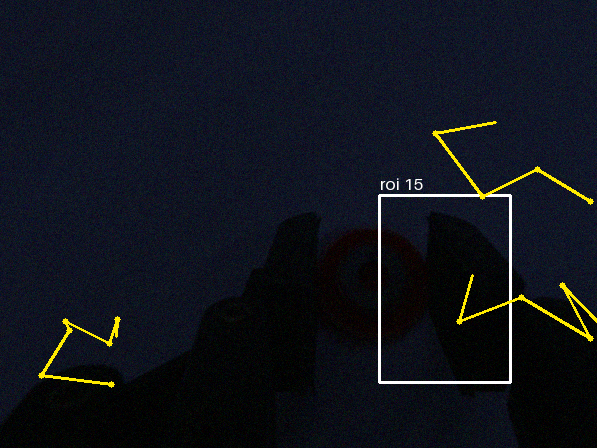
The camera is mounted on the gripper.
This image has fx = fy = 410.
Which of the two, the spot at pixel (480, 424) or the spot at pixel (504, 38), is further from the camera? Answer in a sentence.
That's the spot at pixel (504, 38).
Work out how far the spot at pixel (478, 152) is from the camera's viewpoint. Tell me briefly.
Somewhere near 12.6 centimetres.
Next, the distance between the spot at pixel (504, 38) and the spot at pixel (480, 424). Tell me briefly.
Around 13.3 centimetres, point to point.
